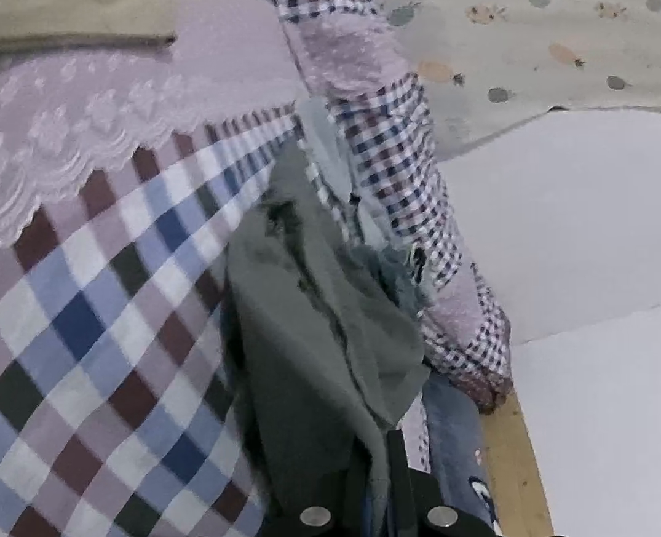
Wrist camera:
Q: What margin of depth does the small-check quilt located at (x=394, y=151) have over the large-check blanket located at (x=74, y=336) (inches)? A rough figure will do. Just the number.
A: 31
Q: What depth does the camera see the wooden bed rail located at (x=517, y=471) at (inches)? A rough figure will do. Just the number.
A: 46
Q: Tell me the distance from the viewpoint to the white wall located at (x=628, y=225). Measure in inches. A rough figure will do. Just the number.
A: 54
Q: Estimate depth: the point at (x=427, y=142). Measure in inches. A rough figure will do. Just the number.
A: 43
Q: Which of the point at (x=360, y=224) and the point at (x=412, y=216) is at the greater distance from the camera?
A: point at (x=412, y=216)
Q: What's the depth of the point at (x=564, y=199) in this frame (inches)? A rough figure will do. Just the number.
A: 55
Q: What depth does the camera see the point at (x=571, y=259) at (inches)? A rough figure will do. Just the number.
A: 60
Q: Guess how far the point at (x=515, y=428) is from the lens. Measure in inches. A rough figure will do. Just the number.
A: 53
